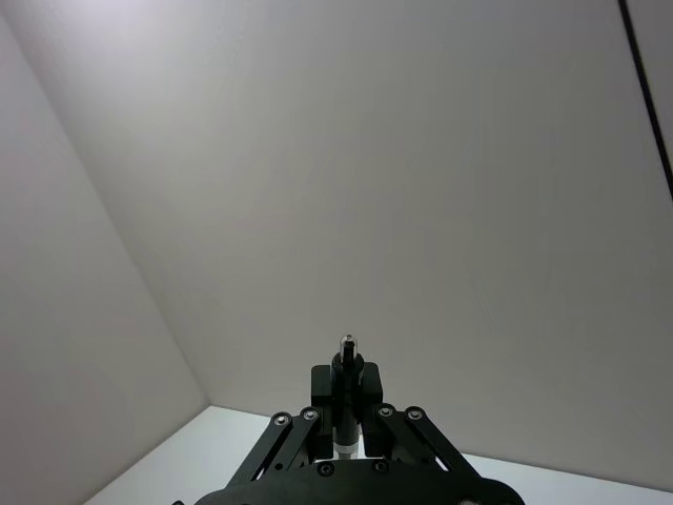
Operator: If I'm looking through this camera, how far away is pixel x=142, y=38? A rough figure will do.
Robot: Approximately 60 centimetres.
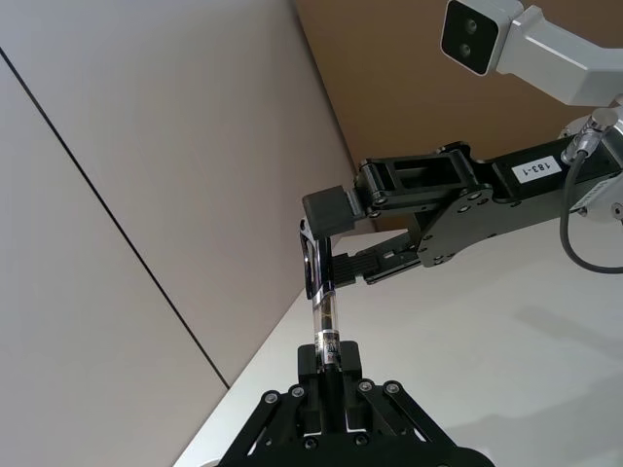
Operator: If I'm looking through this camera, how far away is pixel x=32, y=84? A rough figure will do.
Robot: Approximately 40 centimetres.
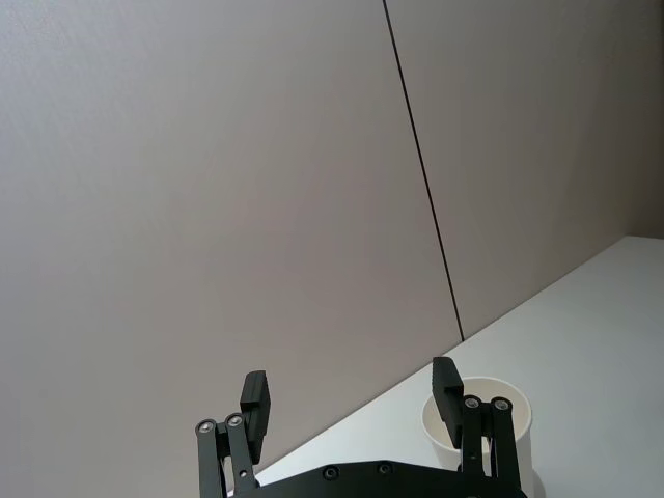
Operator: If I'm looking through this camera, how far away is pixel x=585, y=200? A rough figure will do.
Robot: Approximately 69 centimetres.
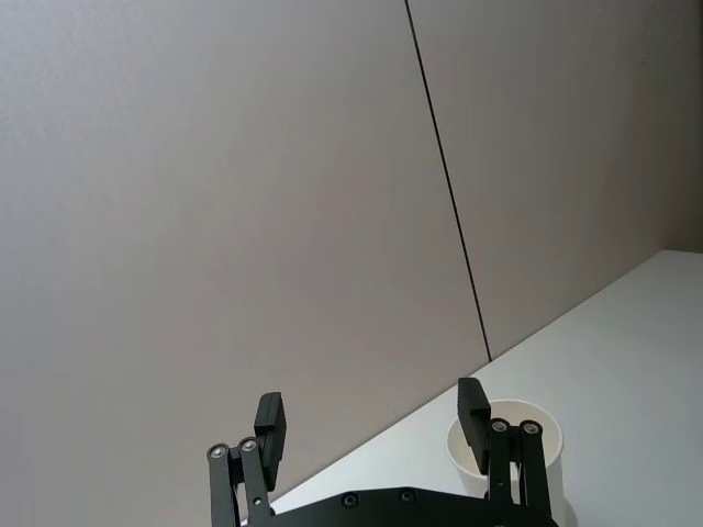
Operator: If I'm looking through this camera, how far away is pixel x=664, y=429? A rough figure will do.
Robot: Approximately 43 centimetres.
